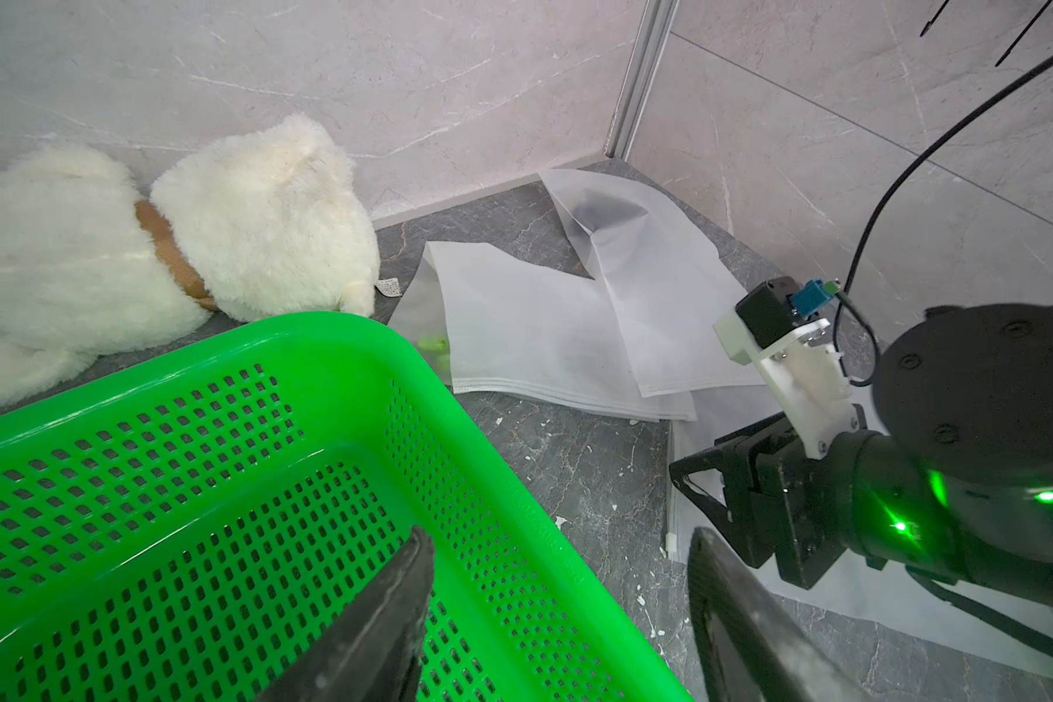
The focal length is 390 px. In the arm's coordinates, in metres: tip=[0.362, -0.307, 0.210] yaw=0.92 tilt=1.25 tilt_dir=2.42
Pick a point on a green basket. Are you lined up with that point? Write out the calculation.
Green basket: pixel (220, 486)
Going straight down, the gripper lands at: (494, 668)
Gap right in the image ~ -0.180 m
Gap up in the image ~ 0.078 m
Image right, in the arm's axes = (cos(yaw), sin(yaw)) = (cos(0.92), sin(0.92)) = (0.606, 0.796)
Image up, in the arm's axes = (-sin(yaw), cos(yaw)) = (-0.796, 0.606)
Move = gap right * image right + gap up * image up = -0.180 * (0.606, 0.796) + 0.078 * (-0.796, 0.606) = (-0.171, -0.096) m
Goal = tip + move = (0.362, -0.307) + (-0.171, -0.096) = (0.191, -0.403) m
Length of the move = sqrt((-0.171)**2 + (-0.096)**2) = 0.196 m
Lined up (within 0.02 m)? 0.196 >= 0.02, so no
